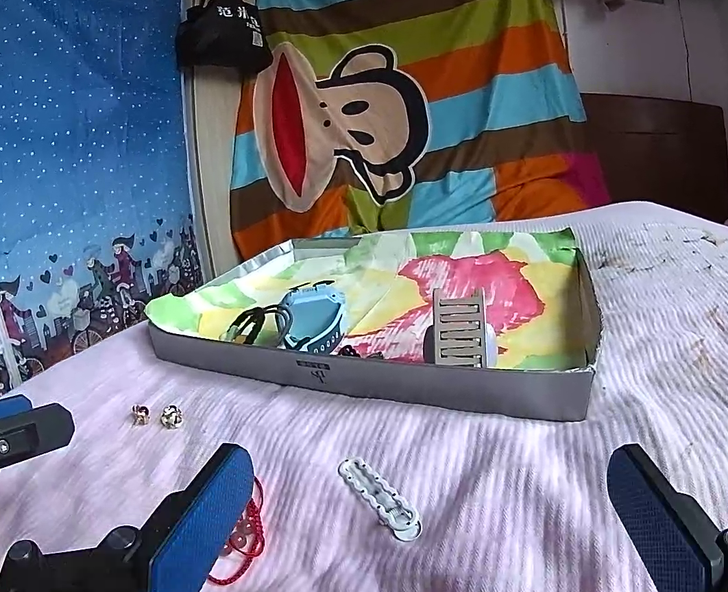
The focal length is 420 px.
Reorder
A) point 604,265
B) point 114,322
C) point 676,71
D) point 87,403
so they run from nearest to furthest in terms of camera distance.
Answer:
point 87,403, point 604,265, point 114,322, point 676,71

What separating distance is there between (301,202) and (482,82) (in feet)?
2.575

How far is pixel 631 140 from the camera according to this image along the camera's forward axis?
4.245 feet

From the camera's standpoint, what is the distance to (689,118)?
1.169 meters

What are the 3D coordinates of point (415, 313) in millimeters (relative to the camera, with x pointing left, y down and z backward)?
(-44, 15, -360)

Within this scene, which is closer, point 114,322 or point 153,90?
point 114,322

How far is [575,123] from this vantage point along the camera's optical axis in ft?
4.244

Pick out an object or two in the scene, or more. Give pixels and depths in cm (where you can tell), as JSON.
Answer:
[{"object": "blue fabric wardrobe", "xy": [46, 138]}, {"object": "red beaded string", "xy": [248, 533]}, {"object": "striped cartoon sheet", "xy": [396, 92], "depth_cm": 148.2}, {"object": "silver comb clip", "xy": [381, 499], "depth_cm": 17.3}, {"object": "blue watch", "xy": [312, 322], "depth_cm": 31.8}, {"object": "grey box", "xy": [457, 390], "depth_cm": 21.9}]

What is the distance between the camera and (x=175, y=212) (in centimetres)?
117.5

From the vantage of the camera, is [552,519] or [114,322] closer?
[552,519]

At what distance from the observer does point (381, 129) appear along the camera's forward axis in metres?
1.487

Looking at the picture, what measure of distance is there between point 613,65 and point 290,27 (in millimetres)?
1296

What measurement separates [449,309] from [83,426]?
25.8cm

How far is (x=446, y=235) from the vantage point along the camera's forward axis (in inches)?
17.66

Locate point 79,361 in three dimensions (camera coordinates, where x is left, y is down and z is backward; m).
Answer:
(0.255, 0.051, -0.308)

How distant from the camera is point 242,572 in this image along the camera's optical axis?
149mm

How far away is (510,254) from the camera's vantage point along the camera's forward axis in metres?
0.407

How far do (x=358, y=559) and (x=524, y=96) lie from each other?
5.008ft
